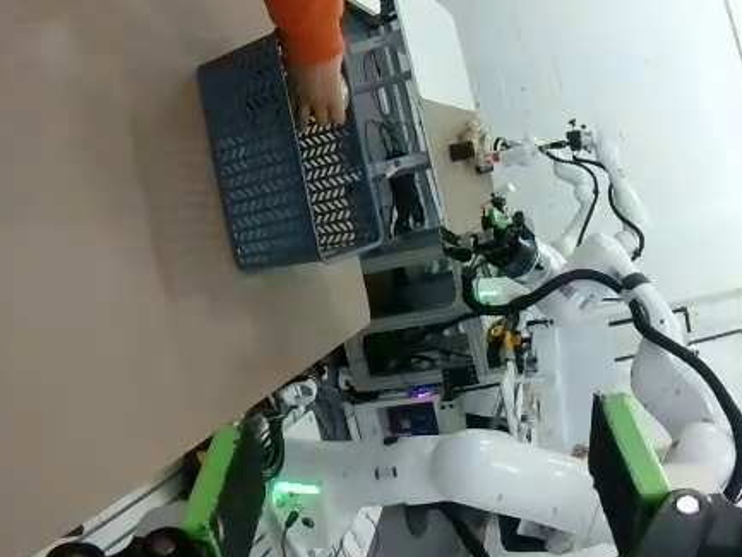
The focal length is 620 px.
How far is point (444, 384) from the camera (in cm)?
281.1
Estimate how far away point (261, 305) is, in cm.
81.5
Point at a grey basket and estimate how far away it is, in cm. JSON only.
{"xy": [297, 192], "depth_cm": 73.3}
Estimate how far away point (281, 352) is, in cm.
84.1
